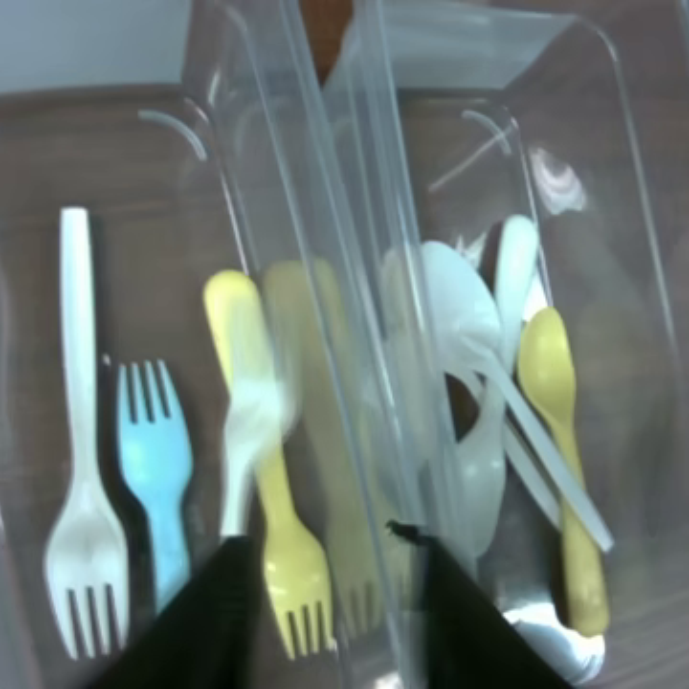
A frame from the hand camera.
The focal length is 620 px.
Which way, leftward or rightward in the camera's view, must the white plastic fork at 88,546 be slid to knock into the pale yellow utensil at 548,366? rightward
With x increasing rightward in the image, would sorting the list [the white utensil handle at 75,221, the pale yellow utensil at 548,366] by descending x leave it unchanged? no
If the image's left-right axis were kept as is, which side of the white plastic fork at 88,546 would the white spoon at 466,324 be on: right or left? right
